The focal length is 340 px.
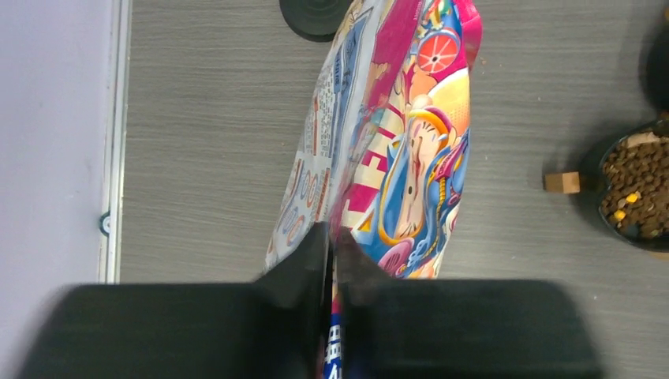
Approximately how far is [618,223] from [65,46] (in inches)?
27.23

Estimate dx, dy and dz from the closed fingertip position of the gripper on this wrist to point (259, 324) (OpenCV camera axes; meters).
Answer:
(-0.005, -0.004, -0.113)

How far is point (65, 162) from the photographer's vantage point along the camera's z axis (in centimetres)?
45.7

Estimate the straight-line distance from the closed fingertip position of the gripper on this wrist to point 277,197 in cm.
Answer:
29.4

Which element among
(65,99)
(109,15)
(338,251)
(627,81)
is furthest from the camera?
(109,15)

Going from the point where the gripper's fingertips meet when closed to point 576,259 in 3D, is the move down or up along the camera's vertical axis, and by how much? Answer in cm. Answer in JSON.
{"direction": "down", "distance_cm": 6.1}

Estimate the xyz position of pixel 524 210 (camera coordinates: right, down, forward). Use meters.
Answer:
(0.221, 0.023, 0.394)

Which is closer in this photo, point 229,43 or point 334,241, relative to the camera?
point 334,241

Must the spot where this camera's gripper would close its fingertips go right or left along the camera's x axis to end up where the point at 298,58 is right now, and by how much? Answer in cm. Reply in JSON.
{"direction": "left", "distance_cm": 4.2}

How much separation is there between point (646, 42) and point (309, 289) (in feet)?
1.609

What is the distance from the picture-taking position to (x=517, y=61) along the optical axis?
0.391 metres

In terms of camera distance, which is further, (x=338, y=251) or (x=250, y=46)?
(x=250, y=46)

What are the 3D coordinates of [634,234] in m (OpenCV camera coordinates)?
(0.316, 0.046, 0.355)

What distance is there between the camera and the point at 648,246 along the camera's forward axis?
337 millimetres

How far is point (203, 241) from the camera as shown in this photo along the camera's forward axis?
451mm

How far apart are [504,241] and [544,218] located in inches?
2.04

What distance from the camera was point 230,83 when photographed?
439 mm

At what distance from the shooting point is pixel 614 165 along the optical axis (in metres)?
0.349

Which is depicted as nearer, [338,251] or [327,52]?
[338,251]

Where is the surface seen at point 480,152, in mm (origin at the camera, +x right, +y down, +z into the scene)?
(172, -44, 399)

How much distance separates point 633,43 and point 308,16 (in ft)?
1.203

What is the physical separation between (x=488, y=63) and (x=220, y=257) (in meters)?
0.409

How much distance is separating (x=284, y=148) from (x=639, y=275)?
0.436m

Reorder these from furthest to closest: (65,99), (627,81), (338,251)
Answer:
(65,99), (627,81), (338,251)

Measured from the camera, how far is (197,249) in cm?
45.2

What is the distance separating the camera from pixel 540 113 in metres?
0.389

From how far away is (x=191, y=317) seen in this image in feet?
0.106
